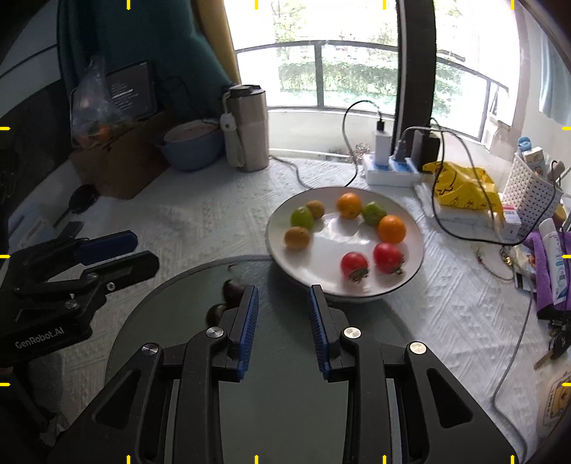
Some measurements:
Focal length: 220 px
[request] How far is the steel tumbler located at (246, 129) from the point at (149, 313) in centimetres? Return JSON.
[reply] {"value_cm": 31.7}
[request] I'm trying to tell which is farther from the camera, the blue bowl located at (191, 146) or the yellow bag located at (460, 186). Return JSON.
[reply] {"value": "blue bowl"}
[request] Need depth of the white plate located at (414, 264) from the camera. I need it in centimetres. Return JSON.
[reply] {"value_cm": 19.0}
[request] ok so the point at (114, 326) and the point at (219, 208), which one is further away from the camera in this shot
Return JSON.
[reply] {"value": "point at (219, 208)"}
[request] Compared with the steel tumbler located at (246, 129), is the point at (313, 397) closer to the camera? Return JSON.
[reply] {"value": true}
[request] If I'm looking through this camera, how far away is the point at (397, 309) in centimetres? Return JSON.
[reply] {"value_cm": 18.6}
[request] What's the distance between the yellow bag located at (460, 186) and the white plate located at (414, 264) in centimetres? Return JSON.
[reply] {"value_cm": 15.7}
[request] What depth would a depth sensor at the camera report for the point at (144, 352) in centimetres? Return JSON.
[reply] {"value_cm": 6.2}
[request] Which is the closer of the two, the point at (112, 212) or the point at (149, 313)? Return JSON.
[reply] {"value": "point at (149, 313)"}
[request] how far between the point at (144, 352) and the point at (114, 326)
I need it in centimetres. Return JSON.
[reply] {"value_cm": 20.8}
